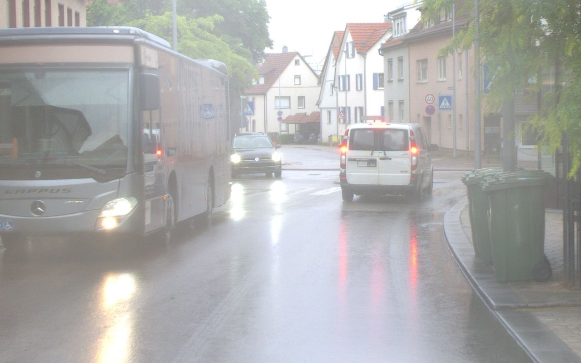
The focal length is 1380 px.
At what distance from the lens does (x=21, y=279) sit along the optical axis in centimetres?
1725

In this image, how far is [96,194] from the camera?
1725 centimetres

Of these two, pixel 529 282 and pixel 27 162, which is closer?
pixel 529 282

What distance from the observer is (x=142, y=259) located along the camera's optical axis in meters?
17.5

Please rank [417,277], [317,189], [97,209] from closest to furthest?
[97,209] < [417,277] < [317,189]

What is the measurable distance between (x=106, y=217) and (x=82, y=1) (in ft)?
97.1

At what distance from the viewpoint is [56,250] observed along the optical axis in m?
17.3

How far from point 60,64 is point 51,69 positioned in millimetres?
165

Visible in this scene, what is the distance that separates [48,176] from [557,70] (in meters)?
7.30

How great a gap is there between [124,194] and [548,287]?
6.09m

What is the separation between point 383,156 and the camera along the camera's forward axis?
102 ft

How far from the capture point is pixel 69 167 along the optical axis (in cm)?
1727

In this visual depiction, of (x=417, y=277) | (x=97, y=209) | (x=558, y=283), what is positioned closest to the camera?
(x=558, y=283)

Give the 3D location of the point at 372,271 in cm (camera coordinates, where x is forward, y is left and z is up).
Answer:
(3123, -185, -203)

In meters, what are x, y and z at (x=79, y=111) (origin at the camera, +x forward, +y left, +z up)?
(17.30, 2.64, 0.87)

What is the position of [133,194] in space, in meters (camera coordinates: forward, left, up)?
(17.29, 1.96, -0.17)

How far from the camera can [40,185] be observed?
17250mm

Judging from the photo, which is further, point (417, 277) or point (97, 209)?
point (417, 277)

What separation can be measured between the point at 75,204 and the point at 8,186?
0.88 metres

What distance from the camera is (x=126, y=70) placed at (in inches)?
683

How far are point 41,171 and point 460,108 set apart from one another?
182ft

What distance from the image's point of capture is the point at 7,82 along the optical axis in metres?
17.6

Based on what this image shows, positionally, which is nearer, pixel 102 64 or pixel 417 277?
pixel 102 64
